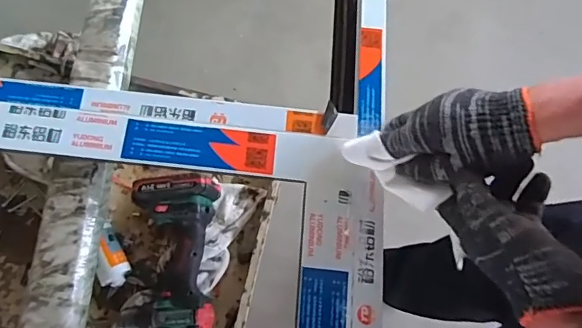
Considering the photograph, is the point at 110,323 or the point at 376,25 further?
the point at 110,323

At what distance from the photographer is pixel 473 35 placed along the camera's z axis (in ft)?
5.350

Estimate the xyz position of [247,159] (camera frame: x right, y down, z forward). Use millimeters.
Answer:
(-45, -5, 478)

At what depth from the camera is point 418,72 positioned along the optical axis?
1.582 m

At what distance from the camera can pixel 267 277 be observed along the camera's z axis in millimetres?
1277

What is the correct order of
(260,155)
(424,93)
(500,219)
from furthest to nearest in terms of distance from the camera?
(424,93) > (260,155) > (500,219)

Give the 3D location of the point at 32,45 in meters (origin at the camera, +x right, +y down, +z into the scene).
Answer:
(-0.805, -0.367, 1.387)

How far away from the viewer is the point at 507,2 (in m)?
1.711

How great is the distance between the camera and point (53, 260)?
48.9cm

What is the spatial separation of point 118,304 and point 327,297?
1.338 ft

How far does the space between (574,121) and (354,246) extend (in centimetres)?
21.2

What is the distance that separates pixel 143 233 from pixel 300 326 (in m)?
0.388

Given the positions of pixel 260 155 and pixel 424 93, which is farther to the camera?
pixel 424 93

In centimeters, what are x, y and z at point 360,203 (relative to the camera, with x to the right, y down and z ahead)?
(6.8, 3.9, 48.1)

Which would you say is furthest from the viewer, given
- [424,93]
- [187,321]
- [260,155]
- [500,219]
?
[424,93]

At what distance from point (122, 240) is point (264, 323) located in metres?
0.664

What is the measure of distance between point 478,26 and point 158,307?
4.776 ft

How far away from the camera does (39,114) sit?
46.9 cm

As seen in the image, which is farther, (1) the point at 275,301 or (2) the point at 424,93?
(2) the point at 424,93

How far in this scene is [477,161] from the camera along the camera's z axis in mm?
412

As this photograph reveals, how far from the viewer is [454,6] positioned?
1.668 m

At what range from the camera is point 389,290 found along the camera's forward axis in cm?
121.2

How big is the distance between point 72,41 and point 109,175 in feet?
3.574
